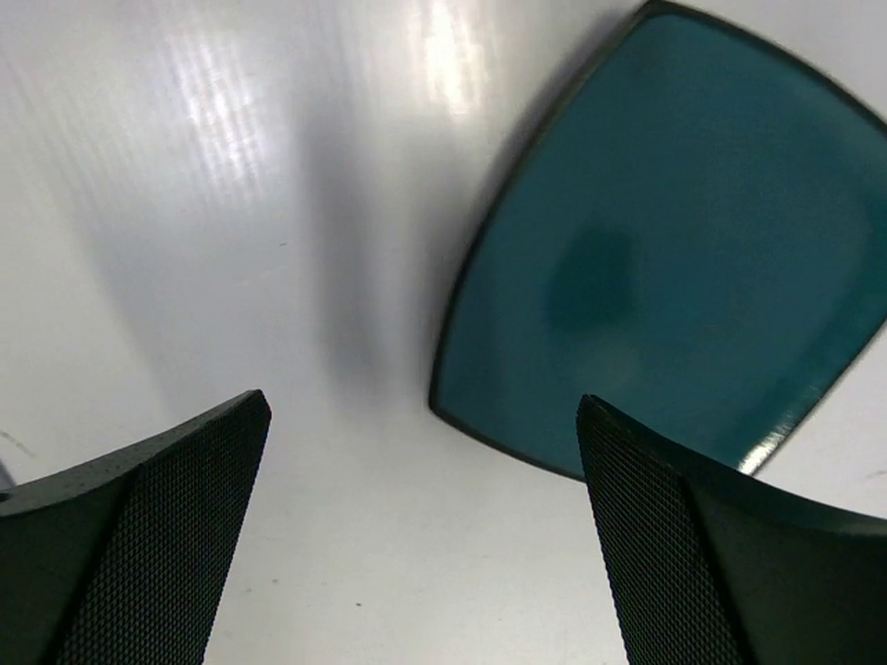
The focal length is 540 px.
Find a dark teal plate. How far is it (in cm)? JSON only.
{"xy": [675, 262], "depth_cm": 21.6}
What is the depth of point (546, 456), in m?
0.245
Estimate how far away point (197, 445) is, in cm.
10.8
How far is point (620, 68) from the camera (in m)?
0.179
